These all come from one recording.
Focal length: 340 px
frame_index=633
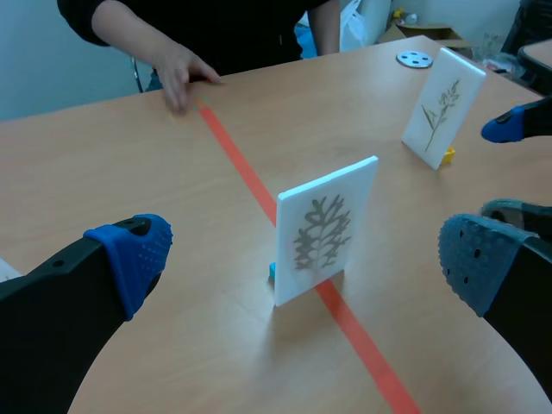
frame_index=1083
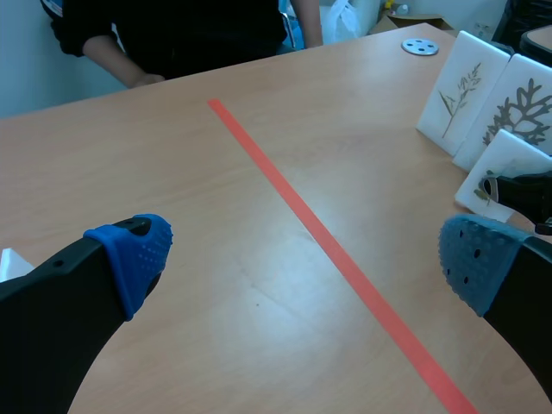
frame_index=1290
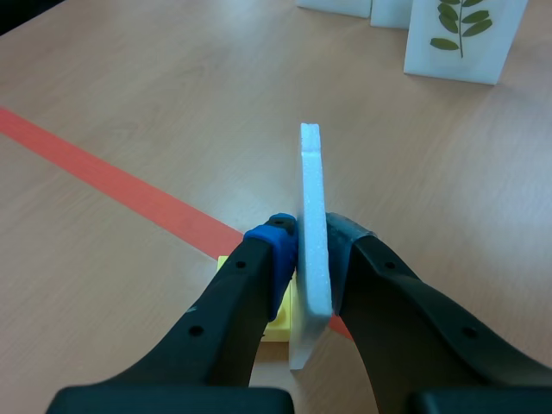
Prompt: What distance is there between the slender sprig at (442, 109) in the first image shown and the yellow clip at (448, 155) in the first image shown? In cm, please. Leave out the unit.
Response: 7.4

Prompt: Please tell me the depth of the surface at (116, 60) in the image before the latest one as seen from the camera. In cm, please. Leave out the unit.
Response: 82.5

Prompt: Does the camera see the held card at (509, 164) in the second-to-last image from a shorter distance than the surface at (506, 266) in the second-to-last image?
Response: no

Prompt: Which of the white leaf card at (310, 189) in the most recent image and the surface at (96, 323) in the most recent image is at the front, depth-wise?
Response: white leaf card at (310, 189) in the most recent image

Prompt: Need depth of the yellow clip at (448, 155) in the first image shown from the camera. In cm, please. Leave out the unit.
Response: 48.4

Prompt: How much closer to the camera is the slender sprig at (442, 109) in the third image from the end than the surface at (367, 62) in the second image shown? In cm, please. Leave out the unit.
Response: 21.1

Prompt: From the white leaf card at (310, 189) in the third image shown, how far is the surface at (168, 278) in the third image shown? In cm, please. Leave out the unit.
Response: 11.2

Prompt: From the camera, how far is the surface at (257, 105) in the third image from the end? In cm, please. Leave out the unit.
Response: 57.6

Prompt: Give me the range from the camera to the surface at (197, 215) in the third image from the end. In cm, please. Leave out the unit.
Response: 41.5

